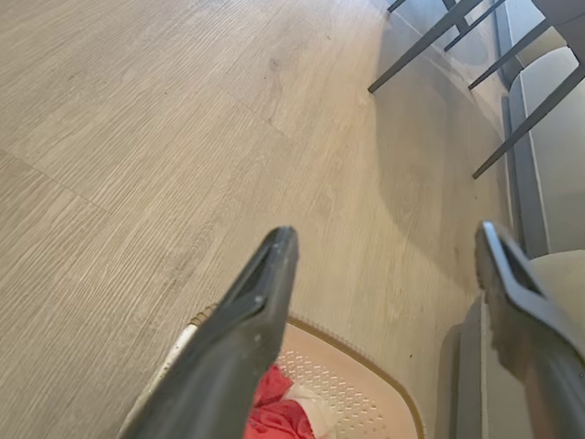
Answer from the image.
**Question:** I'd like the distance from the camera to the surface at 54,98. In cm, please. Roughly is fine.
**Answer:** 64 centimetres.

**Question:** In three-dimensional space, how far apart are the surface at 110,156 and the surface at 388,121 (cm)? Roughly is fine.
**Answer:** About 64 centimetres.

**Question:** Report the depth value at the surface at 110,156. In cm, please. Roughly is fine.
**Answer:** The surface at 110,156 sits about 65 centimetres away.

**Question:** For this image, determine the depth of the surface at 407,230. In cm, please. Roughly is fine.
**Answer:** Maybe 91 centimetres.

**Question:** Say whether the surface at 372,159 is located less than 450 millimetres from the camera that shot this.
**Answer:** nope

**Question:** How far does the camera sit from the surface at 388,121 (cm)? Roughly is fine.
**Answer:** It's 106 centimetres away.

